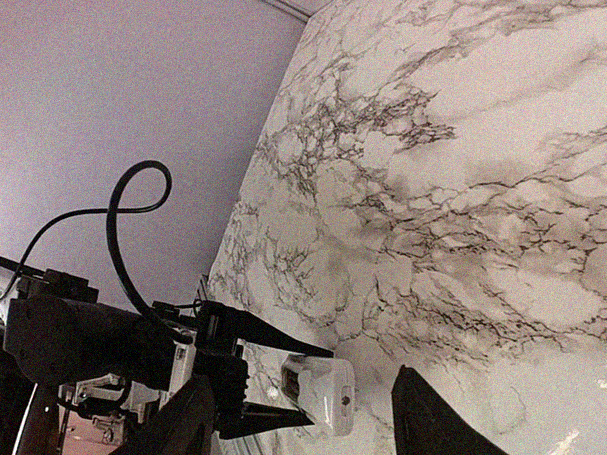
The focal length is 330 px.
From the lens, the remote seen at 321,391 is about 18.0 cm away.
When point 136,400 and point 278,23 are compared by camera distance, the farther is point 136,400.
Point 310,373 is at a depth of 19.7 cm.
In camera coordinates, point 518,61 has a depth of 18.2 cm.
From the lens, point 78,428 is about 272.4 cm away.
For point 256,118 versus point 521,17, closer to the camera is point 521,17.
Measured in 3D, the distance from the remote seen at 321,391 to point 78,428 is 428.1 cm.
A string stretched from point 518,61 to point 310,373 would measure 26.7 cm.
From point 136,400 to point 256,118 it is 106.7 cm.
